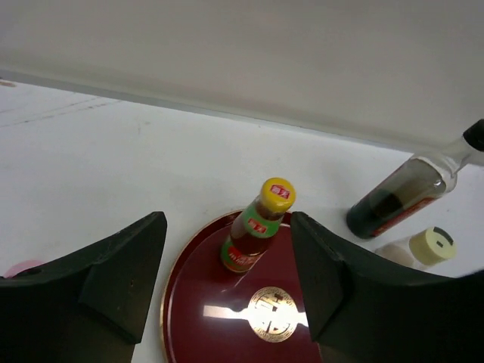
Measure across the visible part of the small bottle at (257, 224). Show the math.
Real size ≈ 4.5 cm
Edges: (239, 214), (275, 234)
Size in the image = √((275 − 239)² + (234 − 214)²) = 41 px
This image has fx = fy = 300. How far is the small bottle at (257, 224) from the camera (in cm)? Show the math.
Distance = focal length × real size / size in the image = 300 × 4.5 / 41 = 32.9 cm
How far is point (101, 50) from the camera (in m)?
0.498
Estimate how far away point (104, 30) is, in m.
0.467
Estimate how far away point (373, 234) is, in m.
0.482
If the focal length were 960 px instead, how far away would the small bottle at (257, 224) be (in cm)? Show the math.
Distance = focal length × real size / size in the image = 960 × 4.5 / 41 = 105.4 cm
